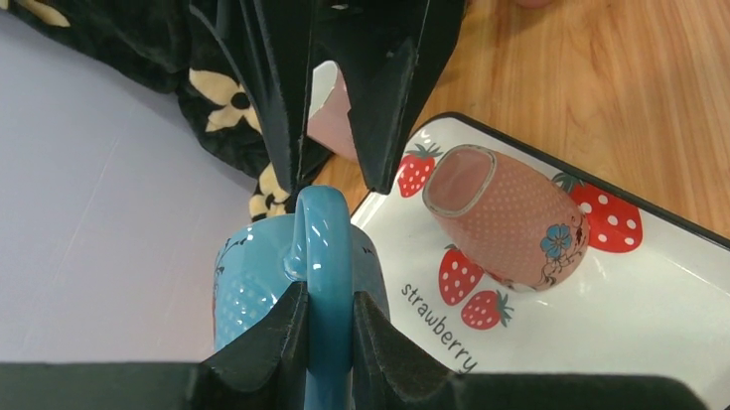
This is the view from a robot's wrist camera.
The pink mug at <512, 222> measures 0.070 m across.
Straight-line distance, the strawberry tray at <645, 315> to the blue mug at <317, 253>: 0.232 m.
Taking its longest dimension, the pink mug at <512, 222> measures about 0.120 m.
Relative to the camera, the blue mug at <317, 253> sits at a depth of 0.133 m.
